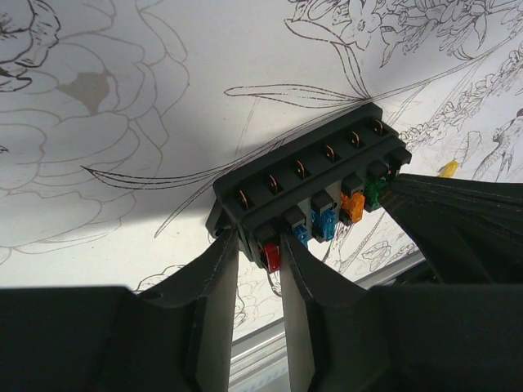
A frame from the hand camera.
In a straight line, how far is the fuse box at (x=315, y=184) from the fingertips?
3.9 cm
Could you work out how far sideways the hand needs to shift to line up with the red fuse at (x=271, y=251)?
right by 1.1 cm
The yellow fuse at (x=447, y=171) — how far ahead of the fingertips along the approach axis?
10.9 cm
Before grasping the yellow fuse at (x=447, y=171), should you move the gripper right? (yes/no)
yes
